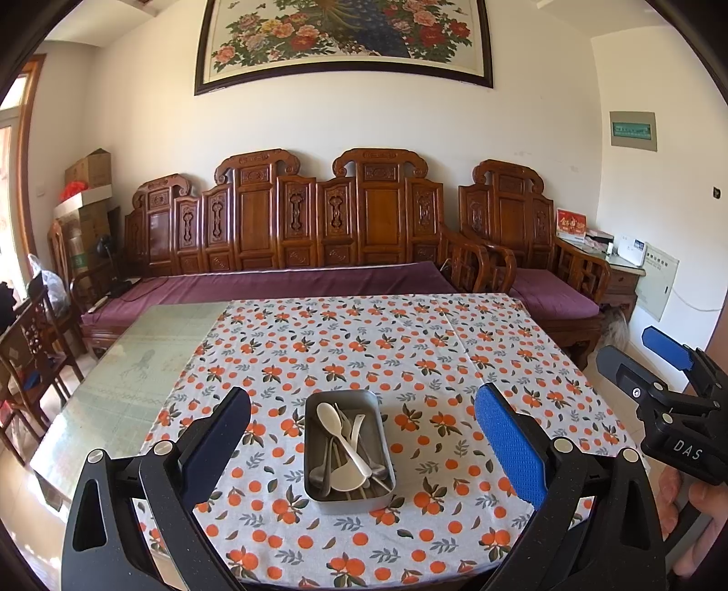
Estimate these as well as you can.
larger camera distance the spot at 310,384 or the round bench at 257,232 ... no round bench in this image
the orange-printed white tablecloth at 410,355 depth value ... 0.651 metres
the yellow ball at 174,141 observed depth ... not in view
farther of the spot at 524,358 and the matching armchair ... the matching armchair
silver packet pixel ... not in the image
can see the carved wooden bench ... yes
